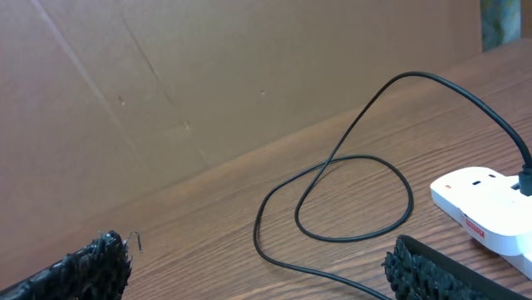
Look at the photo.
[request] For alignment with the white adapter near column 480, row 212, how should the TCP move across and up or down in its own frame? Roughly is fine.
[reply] right 18 centimetres / down 7 centimetres
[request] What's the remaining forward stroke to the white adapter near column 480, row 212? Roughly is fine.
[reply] 11 centimetres
